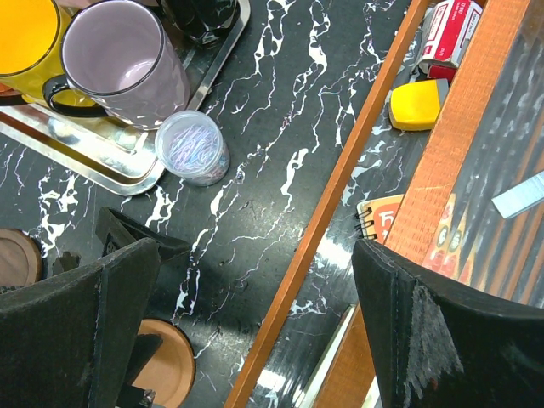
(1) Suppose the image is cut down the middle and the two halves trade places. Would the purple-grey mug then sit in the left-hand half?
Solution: no
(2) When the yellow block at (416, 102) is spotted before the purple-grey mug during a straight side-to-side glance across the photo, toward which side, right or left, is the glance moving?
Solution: left
